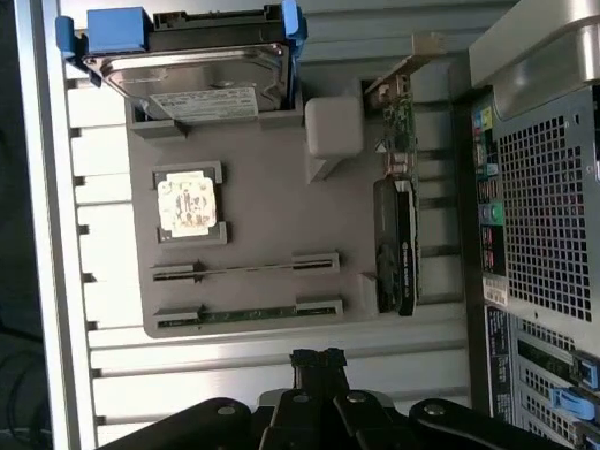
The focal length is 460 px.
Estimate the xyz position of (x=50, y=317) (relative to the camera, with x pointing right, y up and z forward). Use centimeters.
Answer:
(-19.5, -7.2, 34.7)

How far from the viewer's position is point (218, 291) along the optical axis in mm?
341

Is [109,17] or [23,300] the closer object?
[109,17]

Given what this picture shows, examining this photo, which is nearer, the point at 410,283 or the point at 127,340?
the point at 410,283

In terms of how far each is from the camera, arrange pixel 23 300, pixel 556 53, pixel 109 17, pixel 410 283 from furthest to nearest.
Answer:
pixel 23 300 → pixel 410 283 → pixel 556 53 → pixel 109 17

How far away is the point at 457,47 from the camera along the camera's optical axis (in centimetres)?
35.3

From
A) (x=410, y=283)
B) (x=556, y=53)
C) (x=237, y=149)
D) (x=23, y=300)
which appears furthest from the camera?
(x=23, y=300)

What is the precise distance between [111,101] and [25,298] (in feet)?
3.121

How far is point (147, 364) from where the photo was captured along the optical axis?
1.148 ft

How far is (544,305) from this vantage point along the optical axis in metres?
0.266

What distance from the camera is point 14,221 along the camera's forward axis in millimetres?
1087

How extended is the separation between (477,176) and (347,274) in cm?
12.1

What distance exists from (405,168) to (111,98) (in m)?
0.229

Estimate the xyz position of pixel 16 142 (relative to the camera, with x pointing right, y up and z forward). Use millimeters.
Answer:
(-694, 203, 1087)

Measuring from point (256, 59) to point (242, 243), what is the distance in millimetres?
159

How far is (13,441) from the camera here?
1119mm

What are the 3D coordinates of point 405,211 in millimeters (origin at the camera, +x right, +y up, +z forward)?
(64, 8, 278)

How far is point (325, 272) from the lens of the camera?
1.076ft

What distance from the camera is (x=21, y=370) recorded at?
3.639 ft

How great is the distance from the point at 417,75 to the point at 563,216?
0.534ft

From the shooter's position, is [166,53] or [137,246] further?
[137,246]

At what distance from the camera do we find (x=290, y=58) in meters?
0.225

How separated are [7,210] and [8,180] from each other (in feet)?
0.241
